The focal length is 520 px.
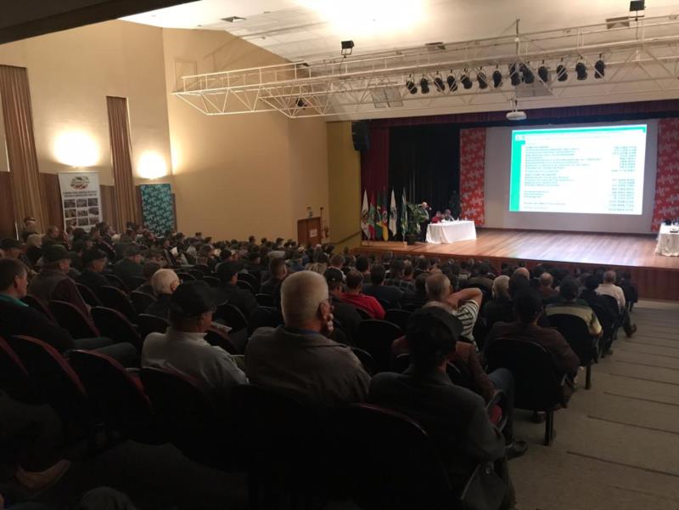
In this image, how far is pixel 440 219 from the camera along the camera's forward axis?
15352 mm

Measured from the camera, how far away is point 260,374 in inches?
87.2

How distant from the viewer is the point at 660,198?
46.6 feet

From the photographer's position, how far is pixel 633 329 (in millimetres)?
6879

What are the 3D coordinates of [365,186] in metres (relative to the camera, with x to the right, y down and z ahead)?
(0.80, -2.10, 16.03)

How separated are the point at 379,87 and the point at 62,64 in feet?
23.0

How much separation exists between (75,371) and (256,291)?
3.26 meters

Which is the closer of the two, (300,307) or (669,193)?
(300,307)

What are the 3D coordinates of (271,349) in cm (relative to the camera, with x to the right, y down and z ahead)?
(-29, 40, 221)

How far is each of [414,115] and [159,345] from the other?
517 inches

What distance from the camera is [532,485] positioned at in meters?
2.75

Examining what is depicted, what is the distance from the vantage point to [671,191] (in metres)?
14.1

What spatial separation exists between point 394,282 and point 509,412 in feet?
10.9

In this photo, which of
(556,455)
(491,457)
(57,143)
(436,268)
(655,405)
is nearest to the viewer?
(491,457)

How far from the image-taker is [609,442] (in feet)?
10.6

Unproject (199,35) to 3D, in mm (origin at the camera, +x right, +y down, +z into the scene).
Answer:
(-3539, -5562, 13195)

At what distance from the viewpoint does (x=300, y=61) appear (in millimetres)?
12500

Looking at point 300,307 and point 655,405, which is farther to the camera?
point 655,405

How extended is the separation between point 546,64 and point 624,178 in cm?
452

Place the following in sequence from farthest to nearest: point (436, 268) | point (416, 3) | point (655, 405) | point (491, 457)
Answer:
point (416, 3) → point (436, 268) → point (655, 405) → point (491, 457)

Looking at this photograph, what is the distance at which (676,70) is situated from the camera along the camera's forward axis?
10562 millimetres

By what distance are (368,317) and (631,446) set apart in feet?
6.39

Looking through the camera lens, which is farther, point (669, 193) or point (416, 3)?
point (669, 193)
